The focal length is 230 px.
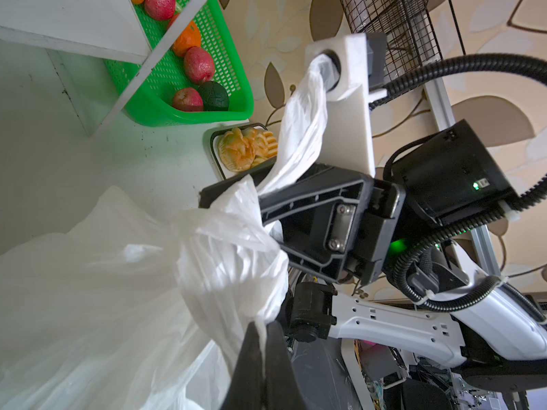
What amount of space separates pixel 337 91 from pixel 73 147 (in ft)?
1.06

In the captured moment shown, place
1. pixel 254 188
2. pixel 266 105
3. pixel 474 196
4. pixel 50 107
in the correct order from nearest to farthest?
pixel 254 188 < pixel 474 196 < pixel 50 107 < pixel 266 105

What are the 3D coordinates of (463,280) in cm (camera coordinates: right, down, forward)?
(18.7, 7.0, 23.4)

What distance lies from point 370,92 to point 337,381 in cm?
73.6

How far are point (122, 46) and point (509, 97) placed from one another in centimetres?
64.0

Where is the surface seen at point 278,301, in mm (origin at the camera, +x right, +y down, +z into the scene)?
(2, 37, 95)

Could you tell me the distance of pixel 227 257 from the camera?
0.321 ft

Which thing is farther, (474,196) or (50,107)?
(50,107)

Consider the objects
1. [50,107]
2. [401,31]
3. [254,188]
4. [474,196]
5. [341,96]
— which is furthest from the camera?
[401,31]

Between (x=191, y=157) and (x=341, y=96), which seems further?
(x=191, y=157)

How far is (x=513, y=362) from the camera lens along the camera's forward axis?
30.8cm

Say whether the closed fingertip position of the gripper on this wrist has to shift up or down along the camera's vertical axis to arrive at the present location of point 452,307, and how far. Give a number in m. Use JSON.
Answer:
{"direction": "down", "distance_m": 0.049}

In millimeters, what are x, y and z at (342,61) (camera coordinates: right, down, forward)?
(36, -70, 121)

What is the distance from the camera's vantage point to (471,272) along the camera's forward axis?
0.26m

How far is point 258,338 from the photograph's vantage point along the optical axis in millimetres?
80

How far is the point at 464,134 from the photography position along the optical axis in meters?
0.17

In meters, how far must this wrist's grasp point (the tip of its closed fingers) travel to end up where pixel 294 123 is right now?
0.09

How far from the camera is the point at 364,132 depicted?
0.436 ft

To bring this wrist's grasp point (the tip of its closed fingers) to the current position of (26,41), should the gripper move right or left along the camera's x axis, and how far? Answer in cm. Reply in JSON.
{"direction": "left", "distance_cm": 15.6}

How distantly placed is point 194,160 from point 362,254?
37.1 cm

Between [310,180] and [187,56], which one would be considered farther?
[187,56]

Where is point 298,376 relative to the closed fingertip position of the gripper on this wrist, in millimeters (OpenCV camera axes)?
(59, 308, 422)

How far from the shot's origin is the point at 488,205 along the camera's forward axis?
16.6 centimetres

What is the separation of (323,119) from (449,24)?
534mm

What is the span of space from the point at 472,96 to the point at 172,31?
56.6 centimetres

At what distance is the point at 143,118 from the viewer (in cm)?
33.5

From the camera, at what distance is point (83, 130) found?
29.2cm
